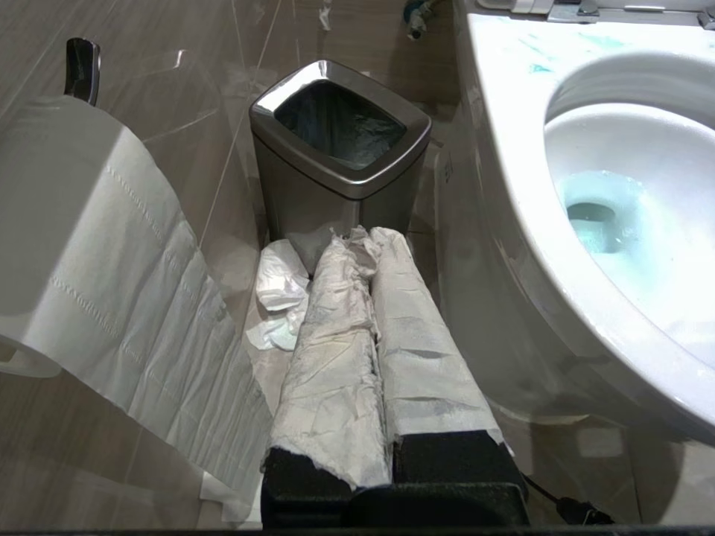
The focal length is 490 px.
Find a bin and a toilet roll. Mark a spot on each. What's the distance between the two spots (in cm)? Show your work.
Bin: at (340, 132), depth: about 78.6 cm
Toilet roll: at (59, 266), depth: about 19.0 cm
Difference in the image plane: about 26.2 cm
Depth difference = 78.6 - 19.0 = 59.6 cm
Straight-line distance = sqrt(difference in the image plane^2 + depth difference^2) = sqrt(26.2^2 + 59.6^2) = 65.1 cm
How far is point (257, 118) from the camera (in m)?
0.684
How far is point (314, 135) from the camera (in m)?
0.784
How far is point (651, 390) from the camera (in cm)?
36.0
